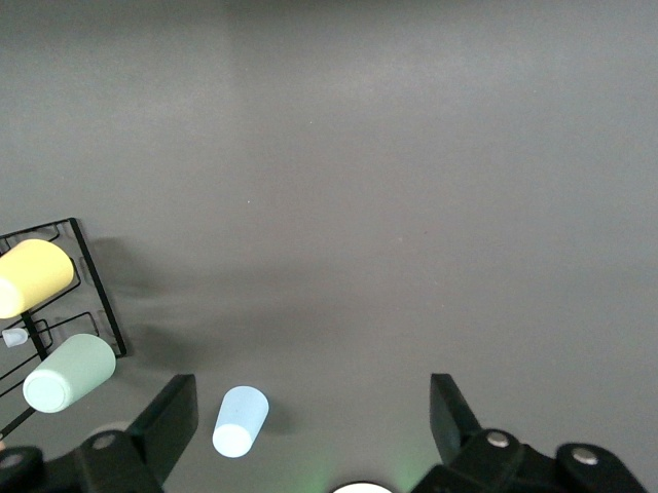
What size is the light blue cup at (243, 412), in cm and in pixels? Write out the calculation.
Actual span ≈ 10.4 cm
Opposite edges: (229, 456), (251, 388)
Span in the image = √((251 - 229)² + (456 - 388)²) = 71 px
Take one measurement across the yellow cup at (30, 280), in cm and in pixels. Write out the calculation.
Actual span ≈ 7.6 cm
Opposite edges: (12, 248), (42, 301)
Span in the image = √((42 - 12)² + (301 - 248)²) = 61 px
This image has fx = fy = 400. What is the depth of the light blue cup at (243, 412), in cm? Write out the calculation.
Depth = focal length · actual span / span in the image = 400 · 10.4 / 71 = 58.6 cm
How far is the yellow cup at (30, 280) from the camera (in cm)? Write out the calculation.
Depth = focal length · actual span / span in the image = 400 · 7.6 / 61 = 49.8 cm
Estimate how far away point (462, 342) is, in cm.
61.5
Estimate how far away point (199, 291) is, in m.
0.60
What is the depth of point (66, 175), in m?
0.56
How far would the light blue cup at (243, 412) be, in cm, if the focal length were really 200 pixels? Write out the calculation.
Depth = focal length · actual span / span in the image = 200 · 10.4 / 71 = 29.3 cm
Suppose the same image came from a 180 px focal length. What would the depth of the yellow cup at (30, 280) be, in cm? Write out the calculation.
Depth = focal length · actual span / span in the image = 180 · 7.6 / 61 = 22.4 cm
